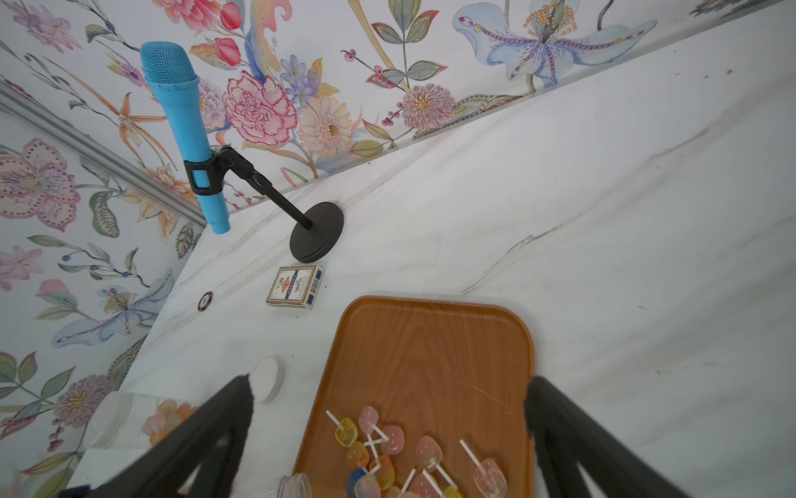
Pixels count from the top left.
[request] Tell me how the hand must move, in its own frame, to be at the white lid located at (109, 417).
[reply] To get to the white lid located at (109, 417): 32.4 cm to the left, 22.8 cm down and 13.5 cm forward.
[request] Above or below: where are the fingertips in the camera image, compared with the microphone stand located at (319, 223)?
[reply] The fingertips appear below the microphone stand located at (319, 223) in the camera image.
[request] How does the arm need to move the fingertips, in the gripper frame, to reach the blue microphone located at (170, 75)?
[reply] That's 23.0 cm to the left, 10.0 cm up and 26.4 cm forward.
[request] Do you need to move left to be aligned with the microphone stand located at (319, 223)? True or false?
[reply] True
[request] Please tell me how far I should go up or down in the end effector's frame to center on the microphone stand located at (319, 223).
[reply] The up/down offset of the microphone stand located at (319, 223) from the tool axis, in the end effector's frame, is 10.7 cm down.
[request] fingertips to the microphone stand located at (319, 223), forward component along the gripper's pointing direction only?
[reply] The microphone stand located at (319, 223) is 38.2 cm ahead.
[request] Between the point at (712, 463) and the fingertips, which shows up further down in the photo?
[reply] The point at (712, 463) is further down in the photo.
